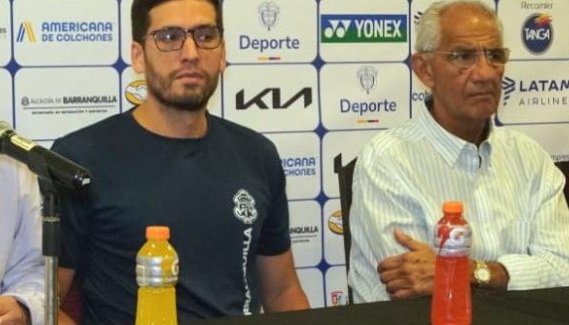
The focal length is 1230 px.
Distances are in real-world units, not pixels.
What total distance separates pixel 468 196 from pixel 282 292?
21.0 inches

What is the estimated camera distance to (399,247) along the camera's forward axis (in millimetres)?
2976

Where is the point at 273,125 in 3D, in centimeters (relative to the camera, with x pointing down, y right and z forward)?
(-12, -4, 408)

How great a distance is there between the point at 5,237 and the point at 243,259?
0.63 m

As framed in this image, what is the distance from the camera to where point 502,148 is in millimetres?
3265

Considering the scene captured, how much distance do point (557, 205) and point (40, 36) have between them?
5.46 feet

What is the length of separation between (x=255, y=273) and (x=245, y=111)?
107 centimetres

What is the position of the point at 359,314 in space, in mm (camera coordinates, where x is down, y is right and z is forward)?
(300, 148, 2416)

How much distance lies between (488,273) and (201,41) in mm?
879

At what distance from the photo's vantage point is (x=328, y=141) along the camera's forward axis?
13.6 feet

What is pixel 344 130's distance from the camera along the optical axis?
4.17 metres

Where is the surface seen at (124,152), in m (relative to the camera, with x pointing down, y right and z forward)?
(-0.02, -0.38, 2.88)

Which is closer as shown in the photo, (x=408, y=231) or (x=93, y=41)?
(x=408, y=231)

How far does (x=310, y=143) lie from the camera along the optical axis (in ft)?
13.6

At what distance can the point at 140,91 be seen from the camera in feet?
13.0

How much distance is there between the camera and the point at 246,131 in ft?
10.2

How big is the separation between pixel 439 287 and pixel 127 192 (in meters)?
0.88

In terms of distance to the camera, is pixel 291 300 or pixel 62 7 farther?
pixel 62 7

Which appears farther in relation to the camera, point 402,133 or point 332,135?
point 332,135

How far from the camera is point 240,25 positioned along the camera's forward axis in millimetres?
4040

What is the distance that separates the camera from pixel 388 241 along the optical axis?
3.00m
